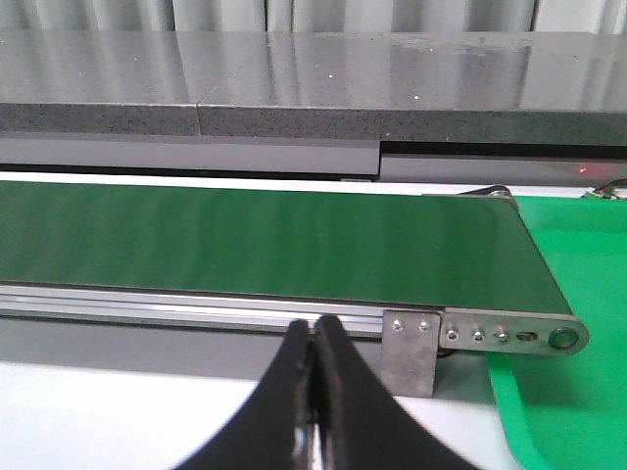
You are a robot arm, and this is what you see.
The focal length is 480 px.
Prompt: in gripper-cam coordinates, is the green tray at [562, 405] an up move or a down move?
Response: down

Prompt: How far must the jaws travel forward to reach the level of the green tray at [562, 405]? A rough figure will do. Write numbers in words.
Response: fifteen centimetres

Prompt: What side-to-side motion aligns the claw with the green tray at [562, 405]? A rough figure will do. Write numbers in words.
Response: right by fifteen centimetres

